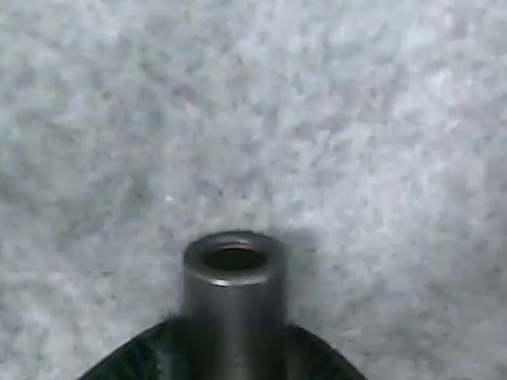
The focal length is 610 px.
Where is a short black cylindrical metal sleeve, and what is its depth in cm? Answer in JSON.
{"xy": [235, 311], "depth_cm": 10.3}
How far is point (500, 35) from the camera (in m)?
0.094
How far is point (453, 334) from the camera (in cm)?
11.7
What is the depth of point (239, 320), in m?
0.103
